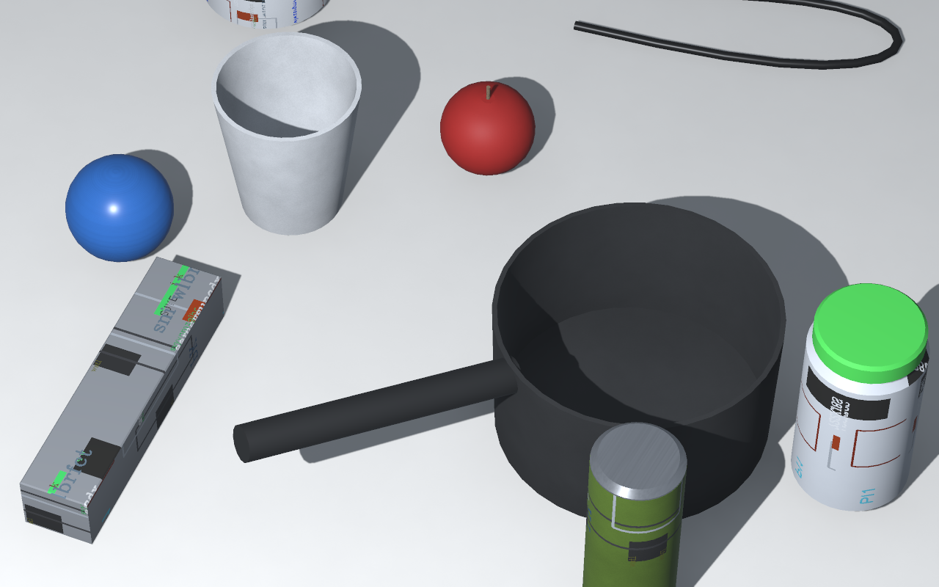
Relative to the camera, the cup near (287,106) sits at a depth of 7.0 feet.
The distance between the camera and the box near (122,400) comes out to 6.6 feet.
The range from the camera to the jar near (860,397) is 6.3 feet.
distance from point (585,475) to the can near (634,508) is roughly 0.4 feet
Measured from the camera, point (661,28) is 7.4 feet away.
The can near (634,508) sits 6.1 feet from the camera.
